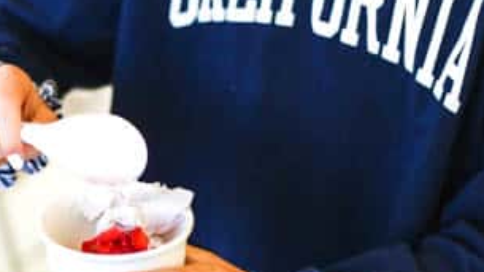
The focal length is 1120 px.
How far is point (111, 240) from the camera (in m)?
0.82
